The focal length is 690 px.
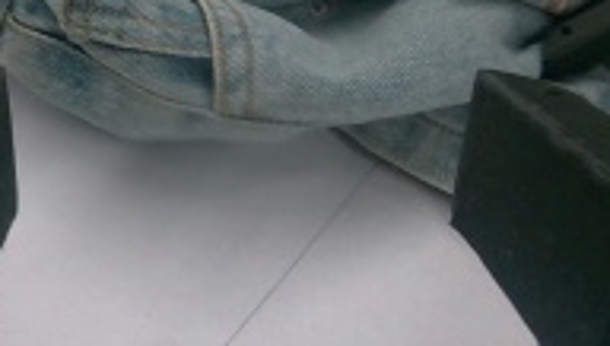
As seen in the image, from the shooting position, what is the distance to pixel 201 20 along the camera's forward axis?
0.594 feet

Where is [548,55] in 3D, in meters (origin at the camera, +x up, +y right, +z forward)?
(0.036, 0.074, 0.229)

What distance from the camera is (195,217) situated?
206mm

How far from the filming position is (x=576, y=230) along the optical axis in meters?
0.10

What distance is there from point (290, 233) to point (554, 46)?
0.329 ft

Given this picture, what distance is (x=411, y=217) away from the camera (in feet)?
0.74

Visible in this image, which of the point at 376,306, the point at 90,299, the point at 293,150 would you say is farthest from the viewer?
the point at 293,150

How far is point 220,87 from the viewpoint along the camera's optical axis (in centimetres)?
18.1

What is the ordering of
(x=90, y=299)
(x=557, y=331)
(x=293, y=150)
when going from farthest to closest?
(x=293, y=150) → (x=90, y=299) → (x=557, y=331)

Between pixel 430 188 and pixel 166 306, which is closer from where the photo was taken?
pixel 166 306

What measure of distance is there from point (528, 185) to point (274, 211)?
0.12 metres

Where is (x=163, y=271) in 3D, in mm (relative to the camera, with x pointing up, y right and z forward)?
(-28, -41, 194)

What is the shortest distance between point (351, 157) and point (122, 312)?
92 millimetres

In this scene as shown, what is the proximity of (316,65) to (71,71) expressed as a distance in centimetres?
6.8

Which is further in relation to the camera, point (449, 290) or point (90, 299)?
point (449, 290)

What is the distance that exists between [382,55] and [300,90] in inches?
1.11

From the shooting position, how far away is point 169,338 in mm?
184

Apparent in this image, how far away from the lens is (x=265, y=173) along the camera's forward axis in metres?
0.22

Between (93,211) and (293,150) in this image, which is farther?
(293,150)

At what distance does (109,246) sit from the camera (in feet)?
0.64

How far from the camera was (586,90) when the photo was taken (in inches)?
9.20

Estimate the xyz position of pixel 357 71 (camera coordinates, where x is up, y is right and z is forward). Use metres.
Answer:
(0.028, 0.014, 0.197)

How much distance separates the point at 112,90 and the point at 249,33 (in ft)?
0.14
